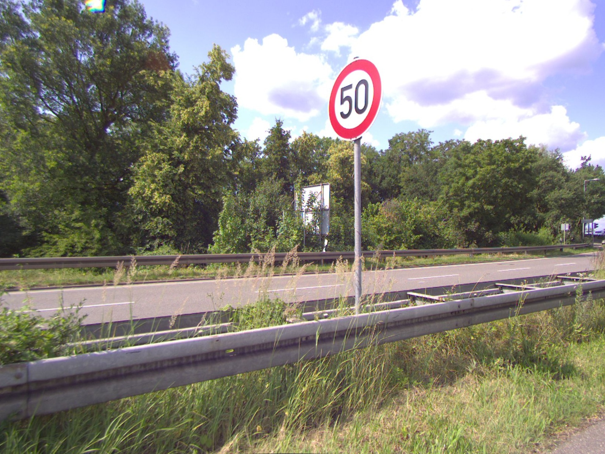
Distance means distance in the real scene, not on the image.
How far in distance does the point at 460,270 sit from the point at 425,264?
12.5 feet

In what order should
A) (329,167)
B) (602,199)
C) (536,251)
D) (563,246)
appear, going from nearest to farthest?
1. (536,251)
2. (563,246)
3. (329,167)
4. (602,199)

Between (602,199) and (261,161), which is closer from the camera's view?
(261,161)

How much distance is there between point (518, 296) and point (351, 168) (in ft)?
144

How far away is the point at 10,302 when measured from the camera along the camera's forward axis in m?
7.68

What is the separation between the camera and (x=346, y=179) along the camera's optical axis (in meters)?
42.5

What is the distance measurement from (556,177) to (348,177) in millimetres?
21806

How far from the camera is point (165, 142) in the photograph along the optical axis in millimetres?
20226

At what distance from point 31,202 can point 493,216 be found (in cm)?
3164

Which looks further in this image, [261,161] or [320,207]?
[261,161]

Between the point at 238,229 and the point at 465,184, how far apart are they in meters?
20.1

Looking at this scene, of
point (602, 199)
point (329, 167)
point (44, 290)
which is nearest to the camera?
point (44, 290)

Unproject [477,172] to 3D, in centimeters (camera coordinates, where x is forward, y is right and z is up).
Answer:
(2816, 1294, 390)

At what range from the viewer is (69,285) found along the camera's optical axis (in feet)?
34.1

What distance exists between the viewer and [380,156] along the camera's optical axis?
6617 cm

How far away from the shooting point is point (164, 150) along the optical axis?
20.1 metres

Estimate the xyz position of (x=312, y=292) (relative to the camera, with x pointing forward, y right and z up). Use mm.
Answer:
(8919, 228, -1501)

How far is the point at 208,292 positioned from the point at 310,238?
27.6 ft

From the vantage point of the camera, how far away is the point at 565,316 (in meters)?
5.42

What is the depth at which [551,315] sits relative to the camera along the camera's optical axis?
5.34 meters

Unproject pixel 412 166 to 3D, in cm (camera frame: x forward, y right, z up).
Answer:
(5355, 1559, 821)

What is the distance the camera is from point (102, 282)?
10.9 m

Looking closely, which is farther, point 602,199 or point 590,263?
point 602,199
